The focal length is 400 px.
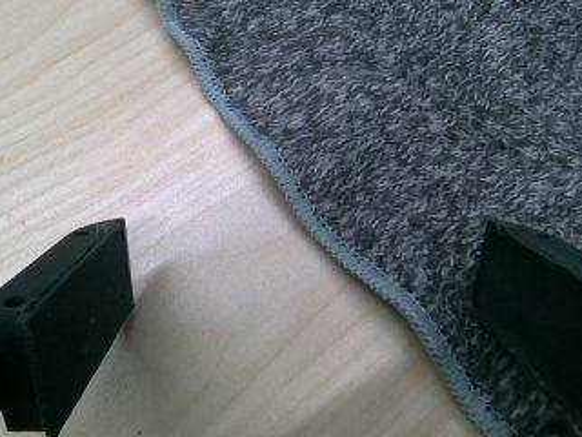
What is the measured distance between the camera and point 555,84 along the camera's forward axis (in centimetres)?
12.1

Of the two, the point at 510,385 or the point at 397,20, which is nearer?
the point at 510,385

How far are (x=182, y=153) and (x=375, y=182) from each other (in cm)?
5.8

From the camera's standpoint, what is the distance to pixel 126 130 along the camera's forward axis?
122 millimetres

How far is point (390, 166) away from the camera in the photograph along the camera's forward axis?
0.10 meters

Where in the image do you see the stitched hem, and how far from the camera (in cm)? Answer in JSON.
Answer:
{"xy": [310, 213], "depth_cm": 11.1}

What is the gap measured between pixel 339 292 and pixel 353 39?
0.287 feet

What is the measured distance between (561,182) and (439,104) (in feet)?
0.12

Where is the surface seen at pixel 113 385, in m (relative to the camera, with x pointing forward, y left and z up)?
(0.095, 0.044, -0.041)

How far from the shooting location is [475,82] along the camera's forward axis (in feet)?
0.39

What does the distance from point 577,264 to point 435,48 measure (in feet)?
0.30

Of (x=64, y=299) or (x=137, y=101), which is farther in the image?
(x=137, y=101)

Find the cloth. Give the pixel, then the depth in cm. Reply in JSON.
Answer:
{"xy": [428, 117], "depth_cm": 11.2}

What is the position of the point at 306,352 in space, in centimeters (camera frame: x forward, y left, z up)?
(9.9, -0.4, -3.3)

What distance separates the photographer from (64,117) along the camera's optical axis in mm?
123

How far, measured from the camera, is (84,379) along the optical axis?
0.229ft

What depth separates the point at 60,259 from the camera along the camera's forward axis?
0.07 m

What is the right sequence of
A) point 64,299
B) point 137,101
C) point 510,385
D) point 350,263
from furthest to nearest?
point 137,101 > point 350,263 > point 510,385 > point 64,299

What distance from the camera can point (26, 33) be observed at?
137 mm
